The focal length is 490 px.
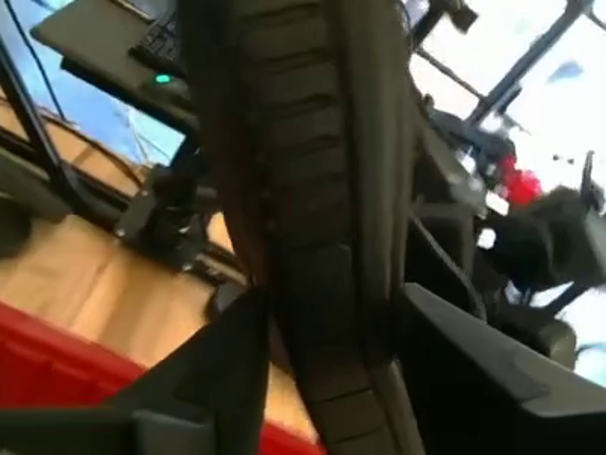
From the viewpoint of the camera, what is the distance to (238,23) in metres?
0.07

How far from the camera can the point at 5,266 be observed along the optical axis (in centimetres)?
57.2

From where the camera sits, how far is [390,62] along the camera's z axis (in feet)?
0.27

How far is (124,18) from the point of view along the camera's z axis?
1081 mm

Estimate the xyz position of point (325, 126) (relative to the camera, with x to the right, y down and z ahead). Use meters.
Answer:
(0.004, -0.017, 0.082)

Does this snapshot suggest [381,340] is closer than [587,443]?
No

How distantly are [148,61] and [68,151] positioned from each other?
0.30 m

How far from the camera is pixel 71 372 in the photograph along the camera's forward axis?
337mm

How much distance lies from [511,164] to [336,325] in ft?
8.73

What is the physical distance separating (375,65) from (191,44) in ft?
0.10

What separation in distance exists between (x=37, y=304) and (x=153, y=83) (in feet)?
1.73

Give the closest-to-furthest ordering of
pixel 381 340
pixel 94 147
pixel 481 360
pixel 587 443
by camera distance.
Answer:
pixel 587 443, pixel 481 360, pixel 381 340, pixel 94 147

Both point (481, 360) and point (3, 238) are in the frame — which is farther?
point (3, 238)

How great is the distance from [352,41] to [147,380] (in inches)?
2.32

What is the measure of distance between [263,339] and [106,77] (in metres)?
0.95

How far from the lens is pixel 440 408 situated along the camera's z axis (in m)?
0.08

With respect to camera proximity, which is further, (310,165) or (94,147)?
(94,147)

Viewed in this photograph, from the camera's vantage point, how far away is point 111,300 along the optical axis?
62.8cm

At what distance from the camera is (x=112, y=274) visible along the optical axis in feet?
2.15

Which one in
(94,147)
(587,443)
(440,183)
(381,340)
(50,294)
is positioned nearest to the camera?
(587,443)

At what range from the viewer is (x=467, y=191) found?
0.39 meters

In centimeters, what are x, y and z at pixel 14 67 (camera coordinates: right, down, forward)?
(-36.1, -20.0, 59.8)

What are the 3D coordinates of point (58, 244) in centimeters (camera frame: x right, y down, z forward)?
(-32.4, 2.2, 63.9)
